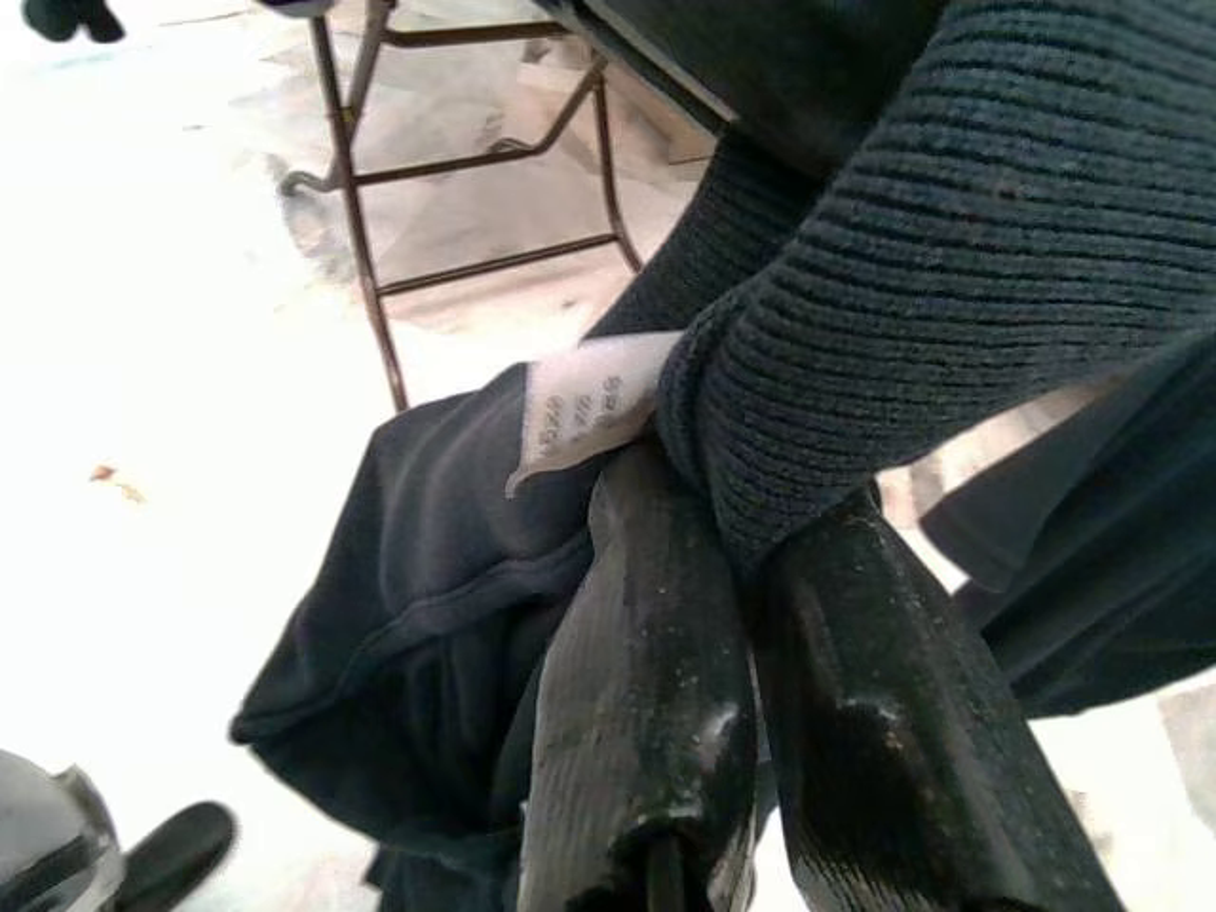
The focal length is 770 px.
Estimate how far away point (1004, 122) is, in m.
0.057
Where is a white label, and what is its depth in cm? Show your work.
Position in the image: (580, 424)
Edge pixels: (565, 351), (610, 449)
Span in the image = √((610 - 565)² + (449 - 351)²) = 108 px
Real span ≈ 1.2 cm
Depth = focal length · real span / span in the image = 770 · 1.2 / 108 = 8.6 cm
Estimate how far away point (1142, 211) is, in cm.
5.8
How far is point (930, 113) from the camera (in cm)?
5.8
